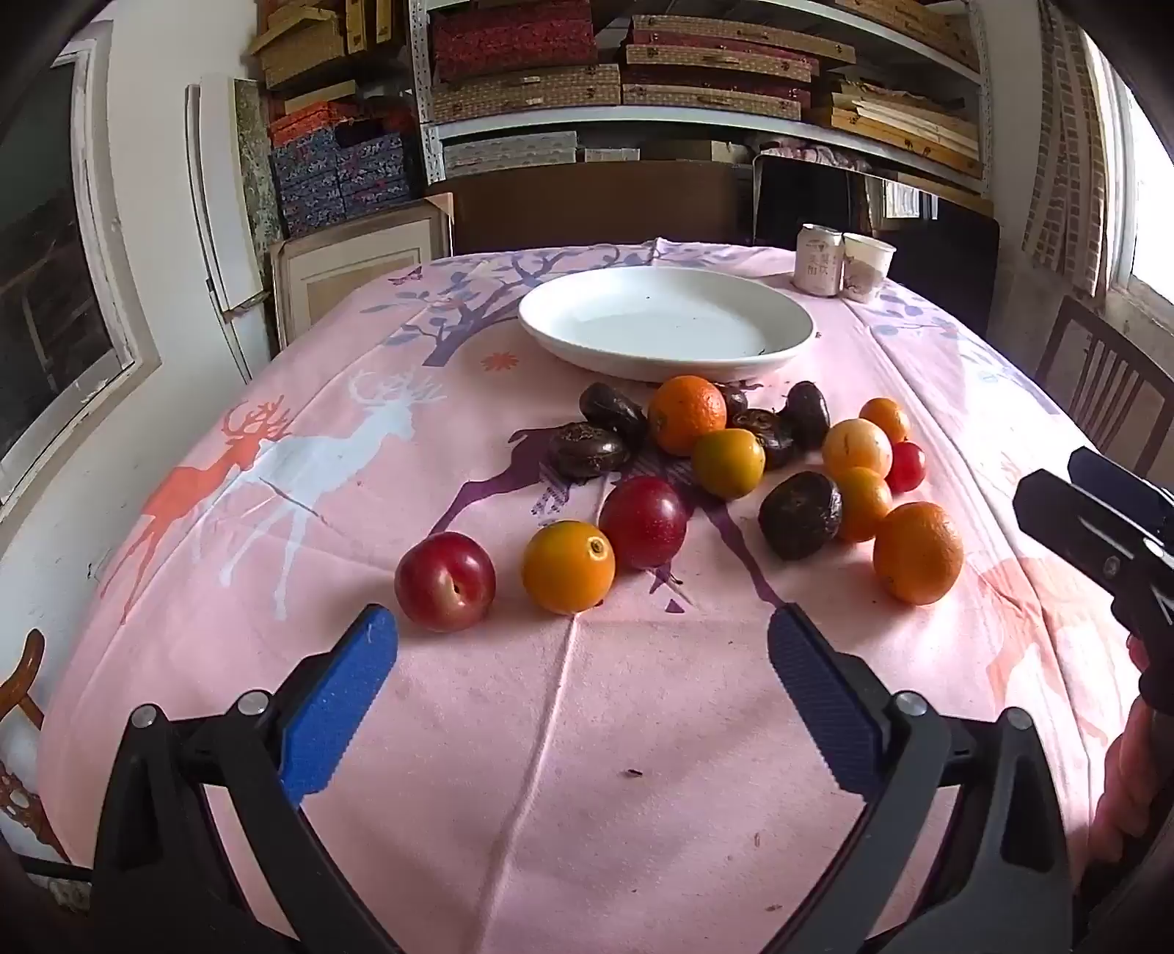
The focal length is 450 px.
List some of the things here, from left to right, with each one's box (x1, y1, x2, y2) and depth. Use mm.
1. wooden picture frame: [270, 194, 452, 349], 1122 mm
2. white oval plate: [519, 266, 814, 382], 392 mm
3. orange fruit: [522, 521, 615, 615], 164 mm
4. small red tomato: [599, 476, 688, 569], 181 mm
5. orange fruit: [648, 376, 726, 456], 231 mm
6. orange fruit: [692, 429, 765, 500], 208 mm
7. orange fruit: [823, 418, 892, 481], 205 mm
8. orange fruit: [836, 467, 892, 543], 182 mm
9. paper cup: [841, 233, 896, 303], 427 mm
10. orange fruit: [858, 397, 911, 444], 233 mm
11. orange fruit: [873, 501, 964, 605], 144 mm
12. small red tomato: [886, 441, 926, 493], 211 mm

